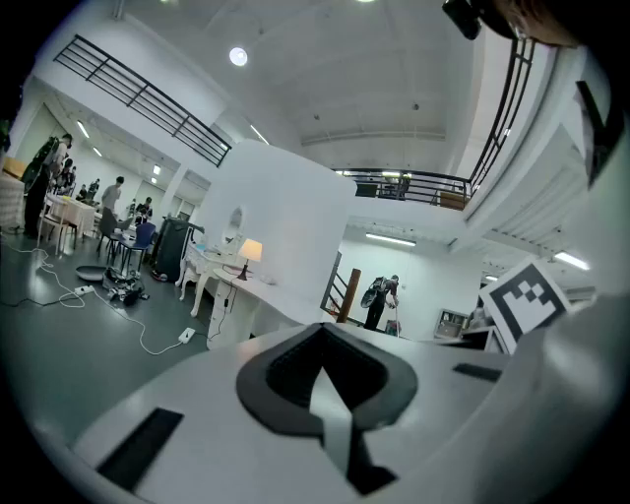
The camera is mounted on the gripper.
**Question:** The spot at x=275, y=289 and the spot at x=353, y=289: which of them is farther from the lens?
**Answer:** spot at x=353, y=289

**Question:** I want the one farther from the camera, the spot at x=419, y=210 or the spot at x=397, y=193.
**Answer:** spot at x=397, y=193

**Question:** How far is the spot at x=313, y=121 away from the spot at x=353, y=289 (centimetres)? Digits only.
**Answer:** 569

**Question:** Quick one: depth of the spot at x=278, y=266 (centimetres)? Digits only.
**Answer:** 159

**Question:** From the camera's point of view, is the spot at x=313, y=121 or the spot at x=430, y=242 farther away?
**Answer:** spot at x=313, y=121

**Question:** Length of the straight line joining the spot at x=430, y=242 and the spot at x=275, y=289 (centimetres)? Digits only.
**Answer:** 376

